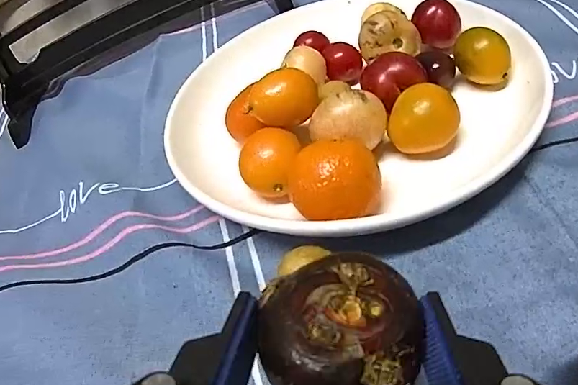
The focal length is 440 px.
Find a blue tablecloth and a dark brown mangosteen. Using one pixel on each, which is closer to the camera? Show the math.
Blue tablecloth: pixel (85, 309), depth ≈ 22.7 cm
Dark brown mangosteen: pixel (340, 335), depth ≈ 10.0 cm
Depths: 10.0 < 22.7
Closer to the camera: dark brown mangosteen
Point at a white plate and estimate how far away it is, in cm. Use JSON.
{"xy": [509, 165], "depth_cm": 19.8}
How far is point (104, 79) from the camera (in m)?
0.43
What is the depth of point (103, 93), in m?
0.41
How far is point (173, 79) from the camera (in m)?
0.40
